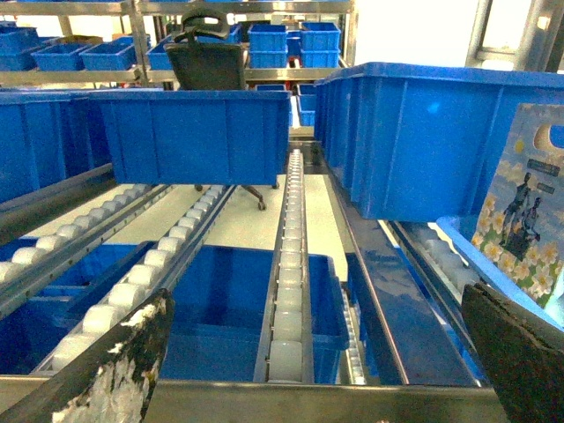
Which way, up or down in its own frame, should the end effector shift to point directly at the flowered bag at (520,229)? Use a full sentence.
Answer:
In gripper coordinates, pointing straight at the flowered bag at (520,229) requires the gripper to move down.
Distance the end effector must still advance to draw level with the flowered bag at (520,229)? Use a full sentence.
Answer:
Projected onto the approach axis, the distance from the fingertips to the flowered bag at (520,229) comes to 17.2 centimetres.
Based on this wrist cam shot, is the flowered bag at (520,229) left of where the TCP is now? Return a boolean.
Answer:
False
